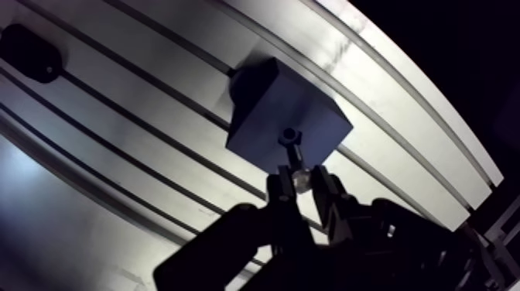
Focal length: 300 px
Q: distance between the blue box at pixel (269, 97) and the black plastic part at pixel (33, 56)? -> 0.265 m
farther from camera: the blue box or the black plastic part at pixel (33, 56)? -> the black plastic part
